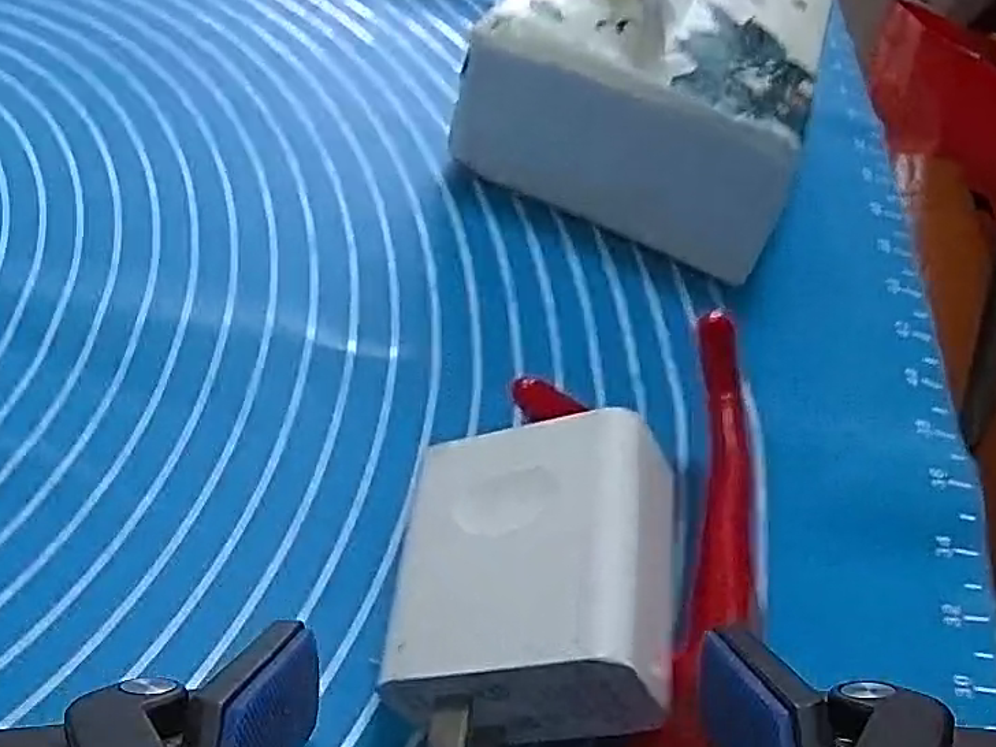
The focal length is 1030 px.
The physical width of the white plastic plug-in charger comes out to 47 millimeters.
Looking through the camera, the white plastic plug-in charger is about 160 millimeters away.
